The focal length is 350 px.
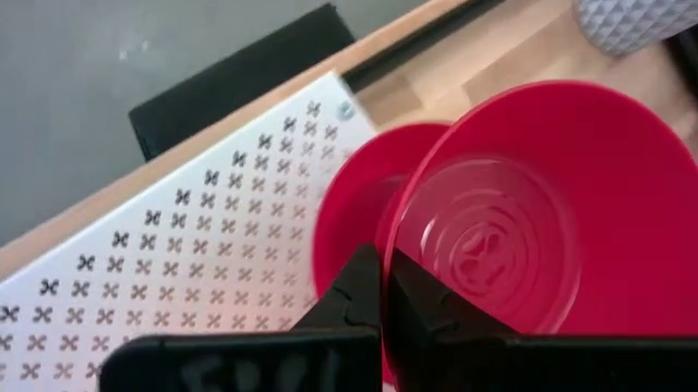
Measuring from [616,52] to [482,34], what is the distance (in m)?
0.206

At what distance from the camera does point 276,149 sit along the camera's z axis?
7.22 inches

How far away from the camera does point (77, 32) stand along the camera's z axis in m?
1.013

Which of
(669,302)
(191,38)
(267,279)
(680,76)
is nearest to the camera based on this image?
(669,302)

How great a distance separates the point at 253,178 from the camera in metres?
0.179

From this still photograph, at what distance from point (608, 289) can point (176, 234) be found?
0.628 feet

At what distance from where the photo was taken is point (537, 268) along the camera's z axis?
0.153 metres

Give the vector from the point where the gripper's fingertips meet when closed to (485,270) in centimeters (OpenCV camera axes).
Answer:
(4.6, 1.1, 3.8)

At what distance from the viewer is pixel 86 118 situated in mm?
997

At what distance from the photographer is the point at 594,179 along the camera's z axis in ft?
0.464

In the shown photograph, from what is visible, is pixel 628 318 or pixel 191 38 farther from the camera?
pixel 191 38

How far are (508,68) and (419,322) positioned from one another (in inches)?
16.73

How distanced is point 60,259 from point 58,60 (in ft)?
3.859

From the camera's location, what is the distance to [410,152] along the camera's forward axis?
160 mm

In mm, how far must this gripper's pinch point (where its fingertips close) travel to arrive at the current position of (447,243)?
44

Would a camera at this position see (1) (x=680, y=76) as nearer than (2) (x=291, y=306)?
No

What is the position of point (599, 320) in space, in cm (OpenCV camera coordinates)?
(10.3, 5.0, 14.5)

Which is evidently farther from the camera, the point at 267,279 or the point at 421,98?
the point at 421,98

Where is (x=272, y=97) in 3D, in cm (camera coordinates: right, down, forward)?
(-7.3, -9.3, 32.4)

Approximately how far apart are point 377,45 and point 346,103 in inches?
7.22

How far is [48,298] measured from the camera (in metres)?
0.147

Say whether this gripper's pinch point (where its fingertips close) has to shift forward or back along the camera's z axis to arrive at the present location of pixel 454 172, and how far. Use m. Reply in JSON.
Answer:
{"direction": "forward", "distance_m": 0.032}

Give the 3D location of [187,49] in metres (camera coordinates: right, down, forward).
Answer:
(-0.518, -0.470, 1.099)

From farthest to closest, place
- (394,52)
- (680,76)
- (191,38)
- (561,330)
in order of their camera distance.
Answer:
(191,38)
(680,76)
(394,52)
(561,330)

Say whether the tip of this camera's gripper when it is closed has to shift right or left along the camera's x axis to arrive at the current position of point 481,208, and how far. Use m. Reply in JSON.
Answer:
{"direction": "right", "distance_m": 0.043}

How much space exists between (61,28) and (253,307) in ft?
4.142

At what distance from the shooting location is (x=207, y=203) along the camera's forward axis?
0.560 feet
